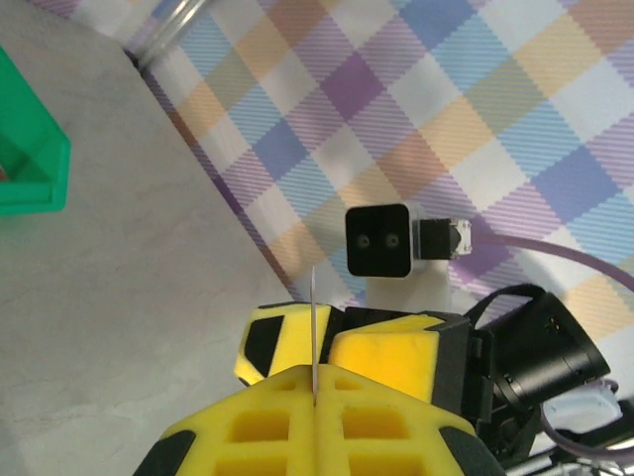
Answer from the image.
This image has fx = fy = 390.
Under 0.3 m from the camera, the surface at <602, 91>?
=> no
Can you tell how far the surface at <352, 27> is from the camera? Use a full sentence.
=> The camera sees the surface at <352, 27> at a depth of 0.681 m.
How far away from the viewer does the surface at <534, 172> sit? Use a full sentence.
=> The distance between the lens and the surface at <534, 172> is 0.609 m.
